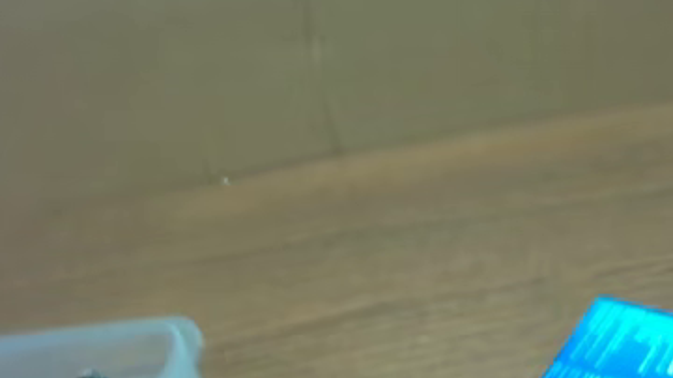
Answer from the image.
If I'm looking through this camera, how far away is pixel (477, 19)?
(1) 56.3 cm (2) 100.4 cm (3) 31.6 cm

1

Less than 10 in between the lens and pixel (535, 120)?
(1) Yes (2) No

2

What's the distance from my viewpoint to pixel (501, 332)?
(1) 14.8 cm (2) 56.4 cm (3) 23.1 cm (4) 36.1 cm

4

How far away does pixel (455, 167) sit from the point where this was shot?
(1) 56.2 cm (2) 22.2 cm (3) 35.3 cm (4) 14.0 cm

1

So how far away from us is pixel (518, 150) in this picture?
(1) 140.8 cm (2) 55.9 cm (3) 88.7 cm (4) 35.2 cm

2

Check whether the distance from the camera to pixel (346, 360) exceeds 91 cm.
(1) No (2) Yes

1

